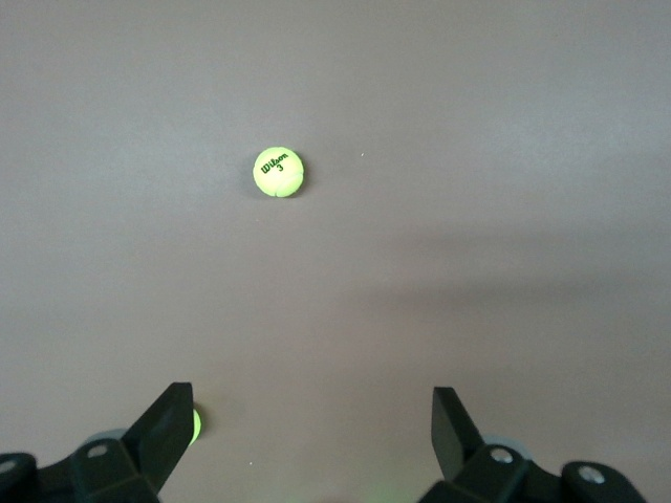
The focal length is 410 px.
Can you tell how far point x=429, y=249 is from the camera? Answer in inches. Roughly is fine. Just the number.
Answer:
24
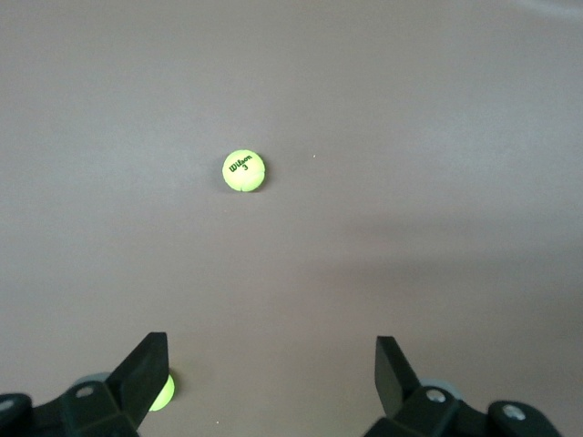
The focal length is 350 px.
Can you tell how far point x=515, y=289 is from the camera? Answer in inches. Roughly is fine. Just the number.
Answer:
26
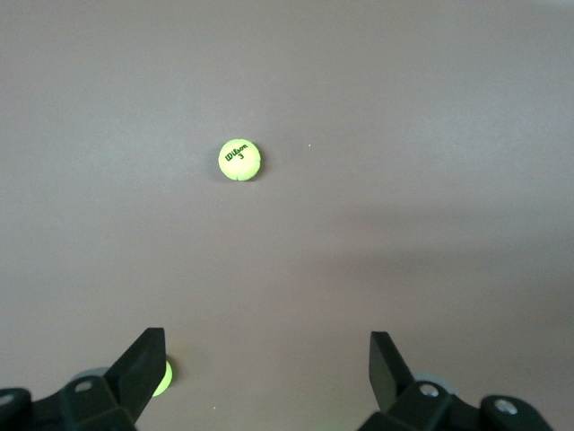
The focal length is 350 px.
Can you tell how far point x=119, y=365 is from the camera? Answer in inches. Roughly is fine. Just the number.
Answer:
5
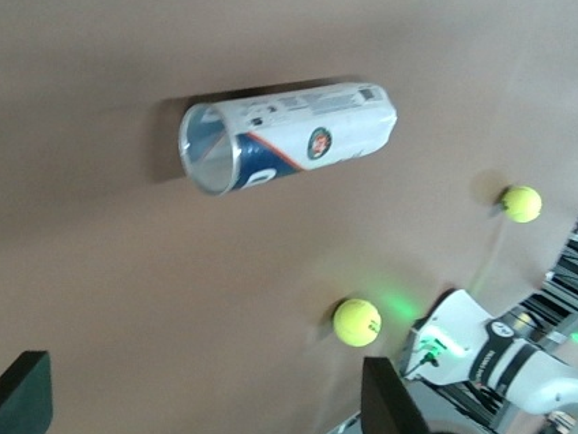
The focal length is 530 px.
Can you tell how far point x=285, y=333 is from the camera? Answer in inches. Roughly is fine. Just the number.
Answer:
29
